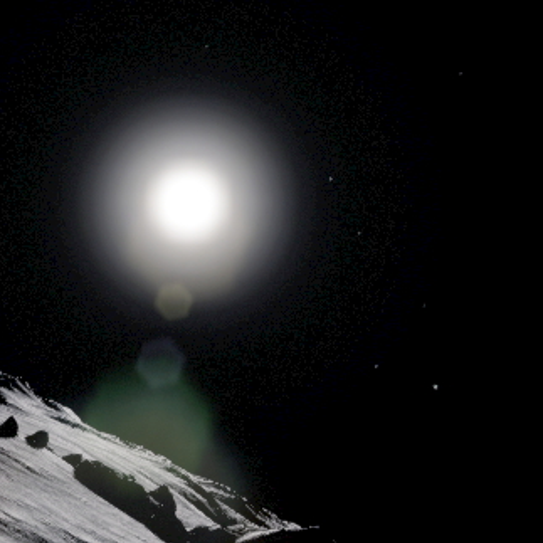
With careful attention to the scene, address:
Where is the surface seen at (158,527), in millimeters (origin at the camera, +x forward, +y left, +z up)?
(33600, 7564, -17267)

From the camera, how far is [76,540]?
1834 cm

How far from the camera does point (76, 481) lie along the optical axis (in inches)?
1326

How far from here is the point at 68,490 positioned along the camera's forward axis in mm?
28379

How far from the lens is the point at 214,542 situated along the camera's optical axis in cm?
3789

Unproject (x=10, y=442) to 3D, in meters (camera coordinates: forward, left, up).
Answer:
(34.39, 18.51, -12.31)

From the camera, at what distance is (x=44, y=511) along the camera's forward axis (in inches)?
796

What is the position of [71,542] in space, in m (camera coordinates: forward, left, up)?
(17.72, 7.29, -9.98)

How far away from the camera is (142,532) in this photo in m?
28.1

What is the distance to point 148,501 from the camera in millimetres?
39447

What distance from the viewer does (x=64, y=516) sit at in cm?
2128

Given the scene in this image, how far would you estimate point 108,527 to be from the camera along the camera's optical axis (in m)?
24.1
